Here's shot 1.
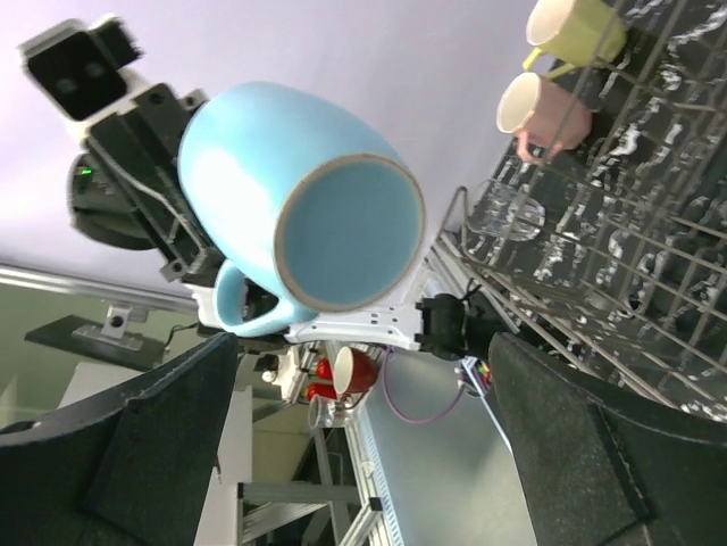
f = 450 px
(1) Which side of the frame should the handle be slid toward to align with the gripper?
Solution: Right
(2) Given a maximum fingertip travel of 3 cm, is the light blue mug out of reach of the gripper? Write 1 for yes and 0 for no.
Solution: 1
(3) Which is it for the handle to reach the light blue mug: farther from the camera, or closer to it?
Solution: Closer
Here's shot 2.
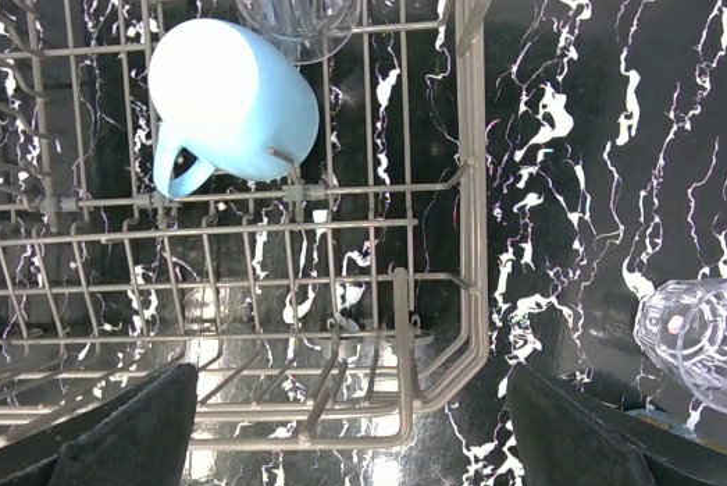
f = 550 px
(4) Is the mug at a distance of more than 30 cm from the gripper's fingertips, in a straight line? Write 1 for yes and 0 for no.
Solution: 0
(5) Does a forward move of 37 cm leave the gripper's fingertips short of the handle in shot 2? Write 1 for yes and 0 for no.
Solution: 0
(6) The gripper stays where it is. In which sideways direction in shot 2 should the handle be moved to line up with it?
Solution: Right
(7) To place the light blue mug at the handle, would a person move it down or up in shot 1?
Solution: Down
